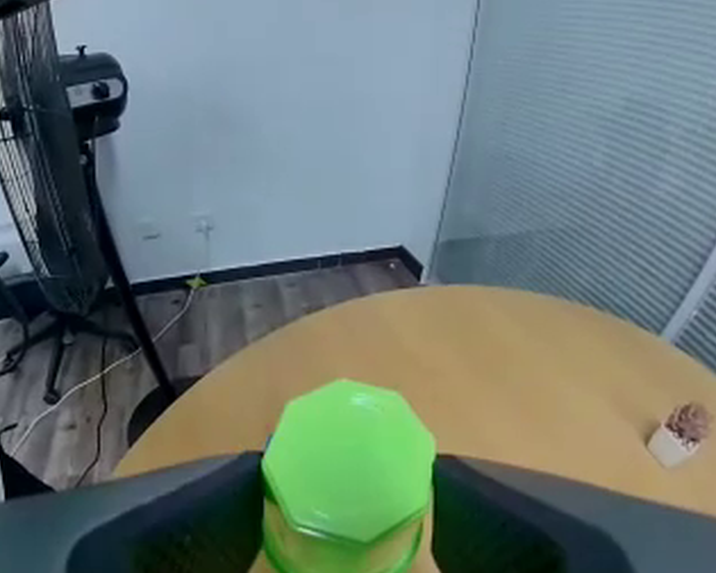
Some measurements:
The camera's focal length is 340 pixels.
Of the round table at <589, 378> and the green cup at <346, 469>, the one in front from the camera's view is the green cup.
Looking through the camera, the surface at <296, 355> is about 44.2 centimeters away.
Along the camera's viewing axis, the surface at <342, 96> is 129.9 centimeters out.
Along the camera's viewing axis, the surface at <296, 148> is 139.0 centimeters out.
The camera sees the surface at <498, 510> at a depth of 6.5 centimeters.
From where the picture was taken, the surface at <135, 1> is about 87.3 centimeters away.
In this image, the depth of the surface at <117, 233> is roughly 136.8 centimeters.
